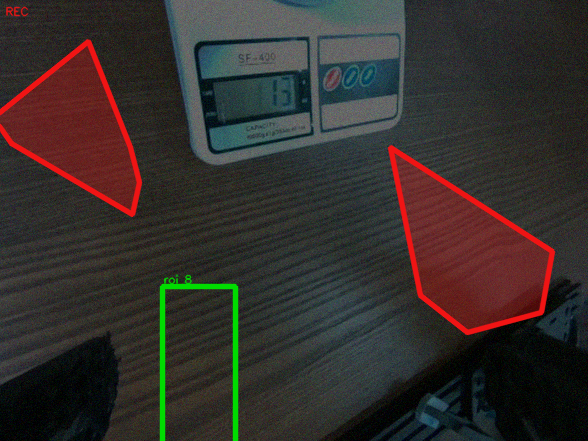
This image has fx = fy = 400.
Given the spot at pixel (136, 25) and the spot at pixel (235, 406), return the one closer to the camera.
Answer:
Looks like the spot at pixel (136, 25).
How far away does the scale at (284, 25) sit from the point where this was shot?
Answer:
21.1cm, roughly.
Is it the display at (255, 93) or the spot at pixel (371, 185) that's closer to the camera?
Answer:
The display at (255, 93), by the look of it.
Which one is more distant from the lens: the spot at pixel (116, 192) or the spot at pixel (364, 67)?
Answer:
The spot at pixel (364, 67) is further.
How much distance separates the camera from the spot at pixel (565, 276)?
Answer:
50.9cm.
